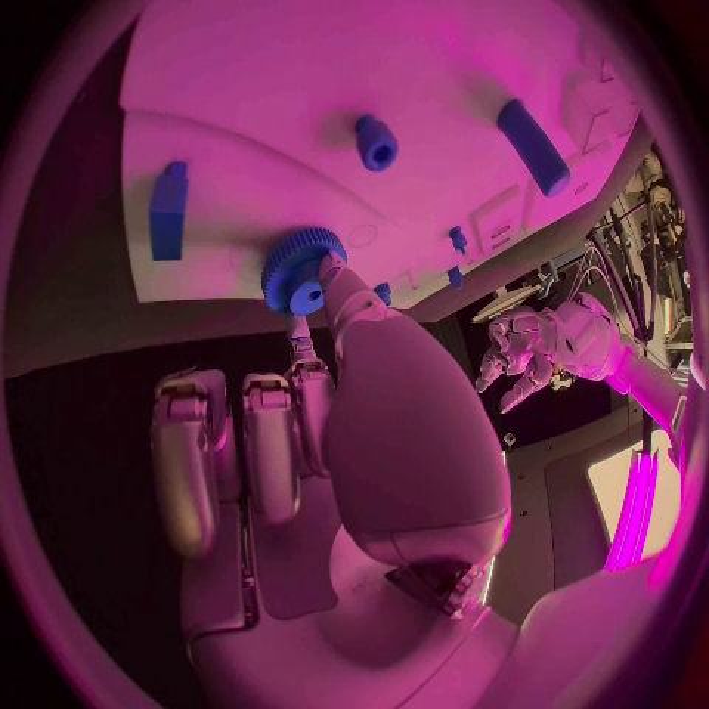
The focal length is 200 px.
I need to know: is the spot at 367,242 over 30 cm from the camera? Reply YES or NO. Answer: NO
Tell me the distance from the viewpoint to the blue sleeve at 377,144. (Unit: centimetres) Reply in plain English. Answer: The blue sleeve at 377,144 sits 4.9 cm from the camera.
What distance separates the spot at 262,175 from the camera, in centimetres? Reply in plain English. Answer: The camera is separated from the spot at 262,175 by 6.9 cm.
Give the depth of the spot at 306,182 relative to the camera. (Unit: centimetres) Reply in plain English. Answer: The range from the camera to the spot at 306,182 is 8.2 cm.
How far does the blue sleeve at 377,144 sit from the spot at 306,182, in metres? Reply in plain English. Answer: The distance from the spot at 306,182 to the blue sleeve at 377,144 is 0.047 m.
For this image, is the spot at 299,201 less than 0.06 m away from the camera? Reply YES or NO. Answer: NO
